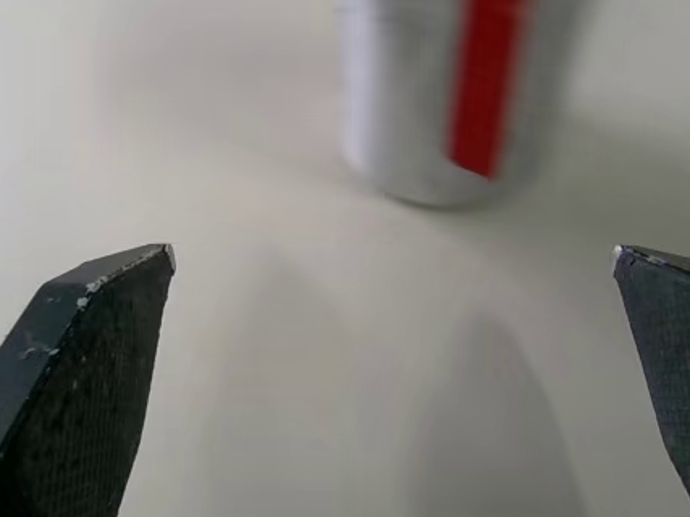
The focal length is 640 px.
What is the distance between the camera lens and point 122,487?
0.079 meters

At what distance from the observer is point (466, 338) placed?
0.129 metres

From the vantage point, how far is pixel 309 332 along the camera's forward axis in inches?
5.00

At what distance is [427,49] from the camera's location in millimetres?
116

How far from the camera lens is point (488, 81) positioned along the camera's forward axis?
0.120 m

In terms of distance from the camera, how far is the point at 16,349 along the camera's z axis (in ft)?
0.213

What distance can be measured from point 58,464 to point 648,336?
78mm

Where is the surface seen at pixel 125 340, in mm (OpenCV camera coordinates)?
(-27, 10, 78)

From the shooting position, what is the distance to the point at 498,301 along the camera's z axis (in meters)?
0.134

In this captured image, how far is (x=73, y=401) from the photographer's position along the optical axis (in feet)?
0.217

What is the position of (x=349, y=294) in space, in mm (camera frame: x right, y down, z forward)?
(1, 7, 134)

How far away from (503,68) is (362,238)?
48 mm

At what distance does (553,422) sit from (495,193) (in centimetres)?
5.8

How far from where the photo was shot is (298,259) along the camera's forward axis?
0.457 ft

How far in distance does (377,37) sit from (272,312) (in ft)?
0.190

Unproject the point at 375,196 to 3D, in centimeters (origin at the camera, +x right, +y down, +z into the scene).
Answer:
(0.7, -1.5, 15.1)
